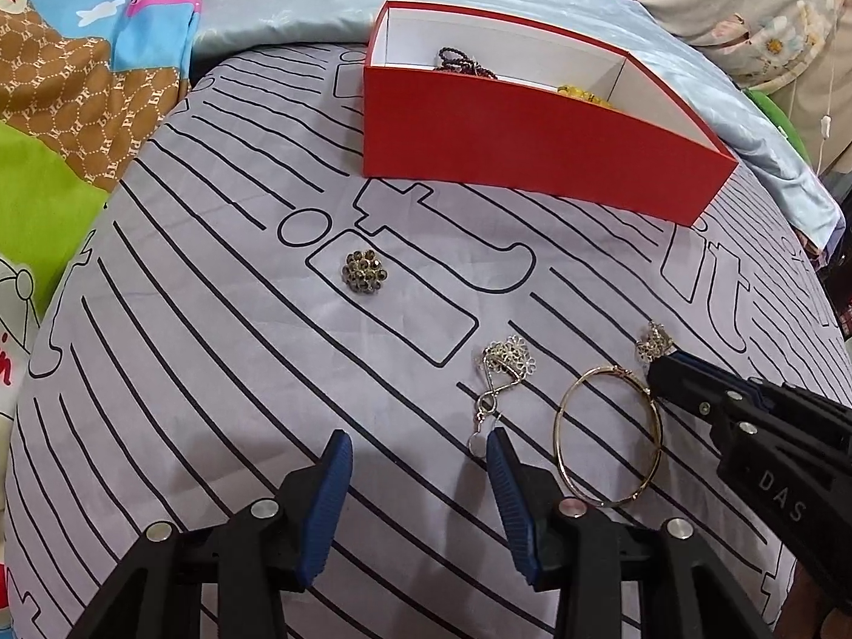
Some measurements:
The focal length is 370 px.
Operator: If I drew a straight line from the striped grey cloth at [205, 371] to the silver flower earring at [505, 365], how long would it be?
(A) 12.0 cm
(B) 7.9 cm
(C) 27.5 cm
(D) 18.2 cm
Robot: (A)
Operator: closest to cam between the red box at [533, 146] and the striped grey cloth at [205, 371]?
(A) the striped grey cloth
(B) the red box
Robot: (A)
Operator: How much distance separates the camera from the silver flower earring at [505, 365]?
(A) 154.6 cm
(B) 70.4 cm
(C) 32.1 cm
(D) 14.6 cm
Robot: (D)
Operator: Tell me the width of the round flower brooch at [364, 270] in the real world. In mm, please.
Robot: 17 mm
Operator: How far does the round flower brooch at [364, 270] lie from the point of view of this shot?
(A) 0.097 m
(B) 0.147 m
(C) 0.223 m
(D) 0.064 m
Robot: (B)
